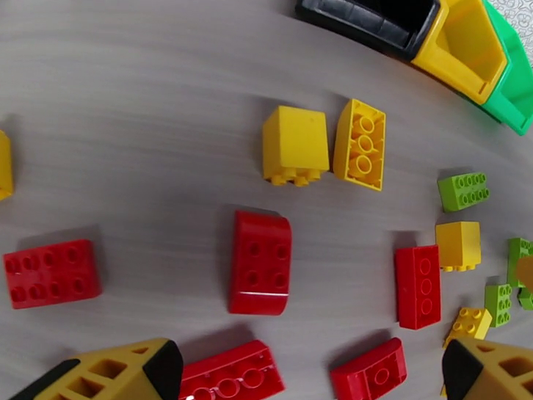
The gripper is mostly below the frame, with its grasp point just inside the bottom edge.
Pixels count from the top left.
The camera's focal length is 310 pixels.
the upturned red brick camera depth ... 15.3 cm
the upturned red brick alignment move from the gripper's centerline ... left 4.2 cm, then down 6.8 cm
